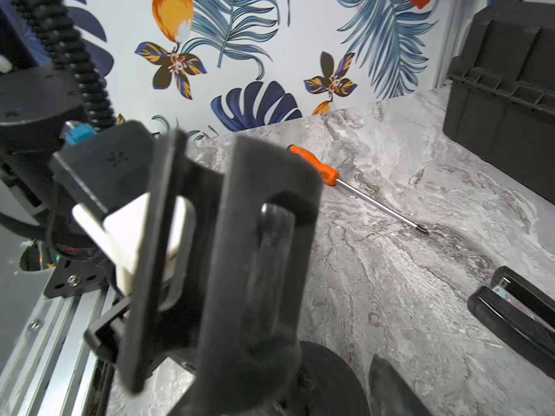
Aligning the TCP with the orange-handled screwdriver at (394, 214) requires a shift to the right.
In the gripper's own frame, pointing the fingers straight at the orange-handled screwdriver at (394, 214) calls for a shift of 127 mm right and 54 mm down.
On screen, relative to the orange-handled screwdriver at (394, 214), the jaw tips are lower.
